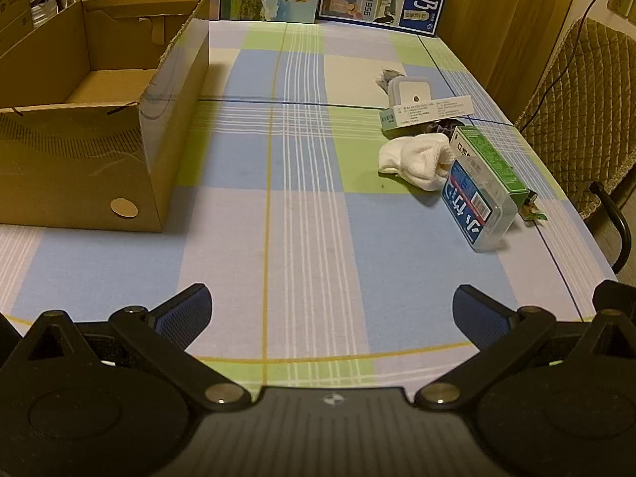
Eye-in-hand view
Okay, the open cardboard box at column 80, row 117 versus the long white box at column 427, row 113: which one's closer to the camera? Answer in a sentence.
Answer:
The nearer one is the open cardboard box.
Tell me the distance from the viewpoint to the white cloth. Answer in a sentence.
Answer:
Its depth is about 14.5 in.
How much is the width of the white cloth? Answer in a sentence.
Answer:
It measures about 3.0 in.
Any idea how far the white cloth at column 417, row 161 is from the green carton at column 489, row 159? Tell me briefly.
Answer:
About 2.9 in, straight-line.
